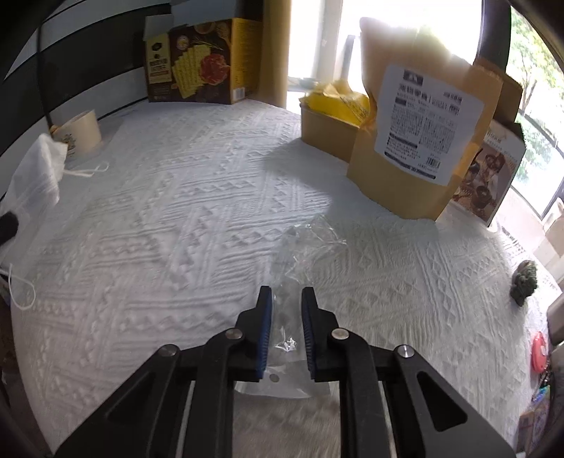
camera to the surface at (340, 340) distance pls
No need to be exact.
Roughly 7 cm.
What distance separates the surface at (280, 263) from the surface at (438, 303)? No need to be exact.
Roughly 14 cm.
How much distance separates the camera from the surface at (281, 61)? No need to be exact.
Roughly 38 cm.
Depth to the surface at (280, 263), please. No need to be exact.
Roughly 16 cm.
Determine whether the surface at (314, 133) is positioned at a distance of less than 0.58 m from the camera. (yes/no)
Yes.
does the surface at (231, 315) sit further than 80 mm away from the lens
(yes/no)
Yes.
